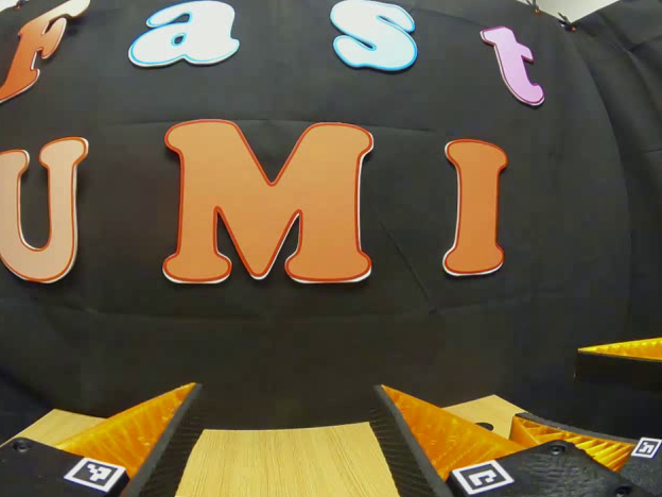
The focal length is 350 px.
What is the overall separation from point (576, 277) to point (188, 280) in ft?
2.940

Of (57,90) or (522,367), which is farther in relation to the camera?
(522,367)

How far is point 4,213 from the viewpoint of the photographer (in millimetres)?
451

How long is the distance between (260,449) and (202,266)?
43.1 cm

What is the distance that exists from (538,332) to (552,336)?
0.056 meters

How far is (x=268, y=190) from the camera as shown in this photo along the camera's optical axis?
551 mm

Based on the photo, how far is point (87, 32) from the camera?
0.454 m

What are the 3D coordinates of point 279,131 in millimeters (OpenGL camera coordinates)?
(-85, 231, -552)

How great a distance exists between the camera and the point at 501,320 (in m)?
0.692

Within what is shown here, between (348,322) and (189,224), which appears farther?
(348,322)

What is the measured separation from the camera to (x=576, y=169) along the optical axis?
72.5cm

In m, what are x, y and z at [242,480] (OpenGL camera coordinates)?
(-0.138, -0.463, -0.449)

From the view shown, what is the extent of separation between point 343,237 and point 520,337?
512 millimetres

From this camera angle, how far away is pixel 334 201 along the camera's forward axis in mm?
579

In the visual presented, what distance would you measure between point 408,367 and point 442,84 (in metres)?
0.689

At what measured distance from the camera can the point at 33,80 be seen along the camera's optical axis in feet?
1.419

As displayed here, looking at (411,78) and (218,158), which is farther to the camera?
(411,78)

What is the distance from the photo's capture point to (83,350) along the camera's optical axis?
20.48 inches

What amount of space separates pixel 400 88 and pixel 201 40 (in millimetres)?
414

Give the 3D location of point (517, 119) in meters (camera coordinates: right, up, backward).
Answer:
(0.472, 0.354, -0.696)

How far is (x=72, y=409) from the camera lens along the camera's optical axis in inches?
20.74
